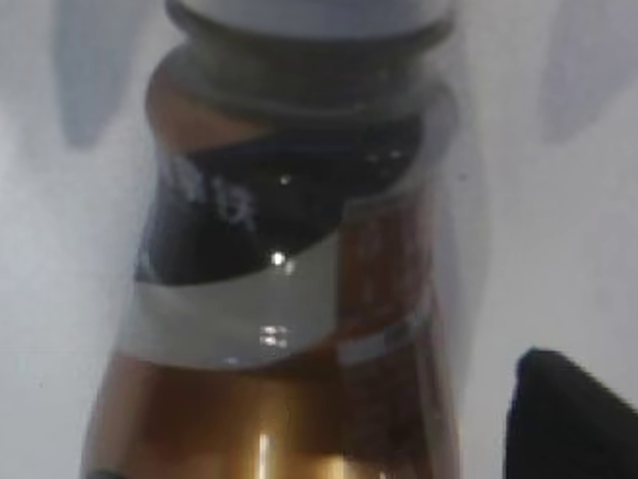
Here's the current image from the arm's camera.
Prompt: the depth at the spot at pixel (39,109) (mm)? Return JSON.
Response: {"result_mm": 141}

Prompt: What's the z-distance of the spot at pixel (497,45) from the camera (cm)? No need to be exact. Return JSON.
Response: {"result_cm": 14}

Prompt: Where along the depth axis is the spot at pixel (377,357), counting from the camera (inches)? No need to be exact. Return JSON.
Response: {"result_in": 5}

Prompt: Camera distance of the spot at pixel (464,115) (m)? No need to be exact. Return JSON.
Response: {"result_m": 0.15}

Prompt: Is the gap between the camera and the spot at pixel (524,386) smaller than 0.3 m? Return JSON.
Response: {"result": true}

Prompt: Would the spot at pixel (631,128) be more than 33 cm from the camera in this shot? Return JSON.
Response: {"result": false}

